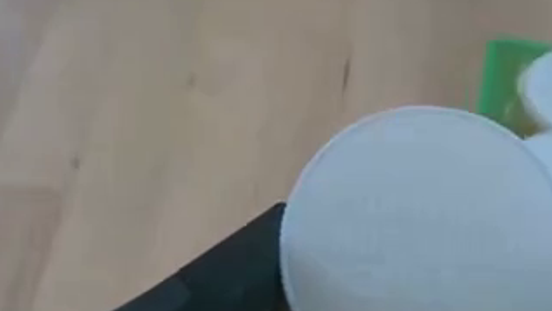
pixel (170, 16) distance to camera:
354 mm
camera-nearest of pixel (214, 204) and pixel (464, 125):
Pixel (464, 125)
depth order pixel (242, 205) vs pixel (58, 63) - farther:
Pixel (58, 63)
lens-to-pixel (389, 80) distance:
318 mm
estimated depth of pixel (538, 25):
333 mm
range pixel (538, 25) to pixel (464, 125):
289 mm
